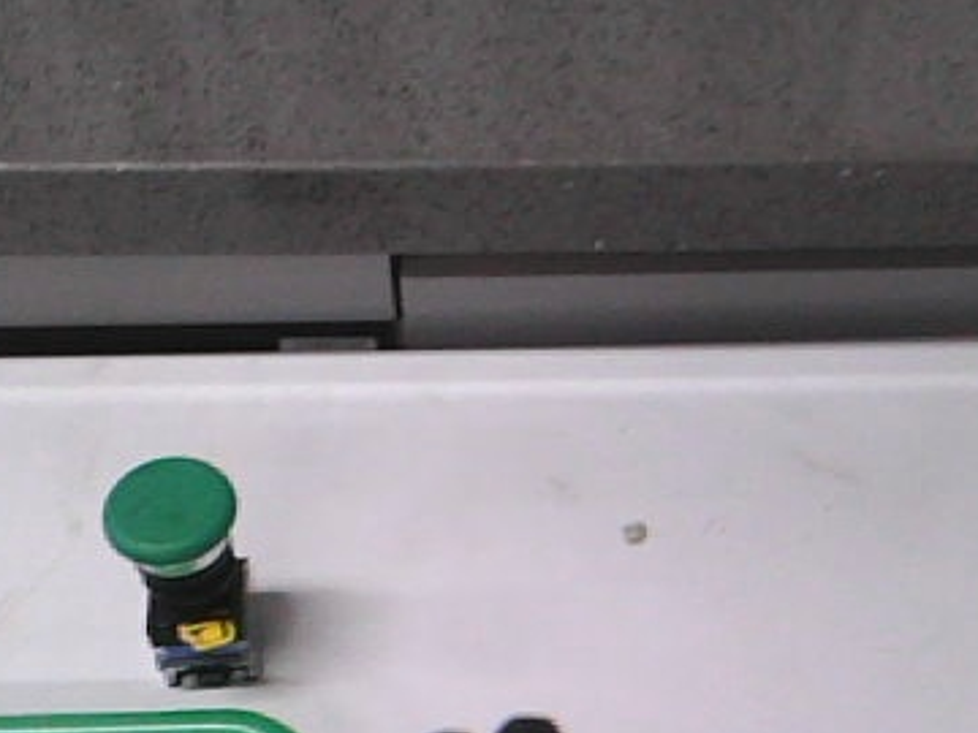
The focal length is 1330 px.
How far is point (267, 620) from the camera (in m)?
0.45
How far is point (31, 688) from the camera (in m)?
0.43
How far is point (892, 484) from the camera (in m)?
0.49
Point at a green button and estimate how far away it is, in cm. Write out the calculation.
Location: (169, 506)
Endpoints: (104, 513), (234, 513)
Size in the image = 234 - 104 = 130 px
Actual size ~ 3.7 cm
Distance from the camera = focal length * actual size / size in the image = 1330 * 3.7 / 130 = 37.9 cm
